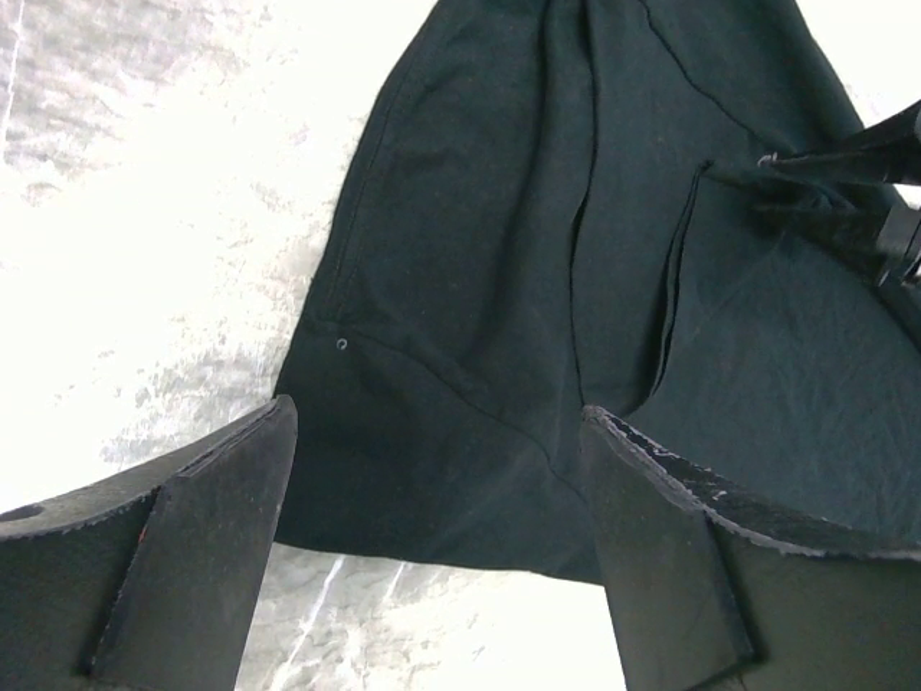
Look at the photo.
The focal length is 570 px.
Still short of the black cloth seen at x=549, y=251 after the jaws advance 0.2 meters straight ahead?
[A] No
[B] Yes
A

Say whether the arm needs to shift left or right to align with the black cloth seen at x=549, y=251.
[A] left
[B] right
B

